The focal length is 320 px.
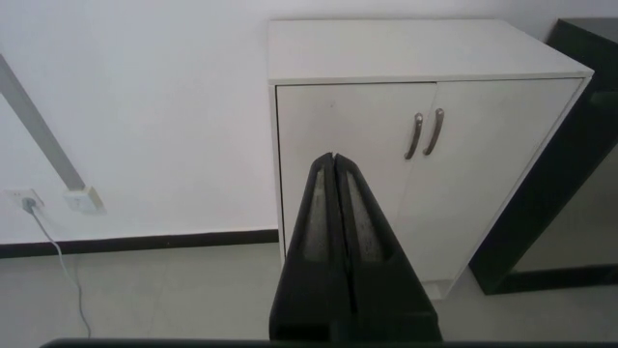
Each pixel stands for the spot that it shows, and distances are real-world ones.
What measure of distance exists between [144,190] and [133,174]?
0.208 ft

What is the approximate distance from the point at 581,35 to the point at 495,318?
78.7cm

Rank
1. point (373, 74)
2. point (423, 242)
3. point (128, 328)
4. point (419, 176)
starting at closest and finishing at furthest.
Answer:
point (373, 74) < point (419, 176) < point (423, 242) < point (128, 328)

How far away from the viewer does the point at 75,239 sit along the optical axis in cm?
99.4

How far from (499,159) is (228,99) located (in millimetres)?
572

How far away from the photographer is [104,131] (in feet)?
2.462

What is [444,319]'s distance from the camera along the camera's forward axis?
94.0 cm

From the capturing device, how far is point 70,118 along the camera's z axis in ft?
2.360

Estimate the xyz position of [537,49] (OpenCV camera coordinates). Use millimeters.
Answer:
(387, -218, 536)

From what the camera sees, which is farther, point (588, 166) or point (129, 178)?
point (129, 178)

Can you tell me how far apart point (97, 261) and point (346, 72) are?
103.2 centimetres

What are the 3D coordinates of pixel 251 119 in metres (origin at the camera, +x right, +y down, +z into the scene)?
(-0.138, -0.142, 0.767)

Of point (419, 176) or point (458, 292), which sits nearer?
point (419, 176)

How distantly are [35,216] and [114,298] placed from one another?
0.325 metres

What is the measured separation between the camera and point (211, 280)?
995 millimetres

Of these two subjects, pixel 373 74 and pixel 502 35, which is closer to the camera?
pixel 373 74

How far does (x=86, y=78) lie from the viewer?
0.663 m

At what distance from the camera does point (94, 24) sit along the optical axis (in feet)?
1.964

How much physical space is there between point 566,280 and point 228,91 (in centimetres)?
119.0

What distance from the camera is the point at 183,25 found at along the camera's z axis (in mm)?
616

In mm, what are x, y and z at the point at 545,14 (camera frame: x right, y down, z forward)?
(509, -351, 681)

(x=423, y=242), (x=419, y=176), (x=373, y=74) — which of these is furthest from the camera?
(x=423, y=242)

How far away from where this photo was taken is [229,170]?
869mm
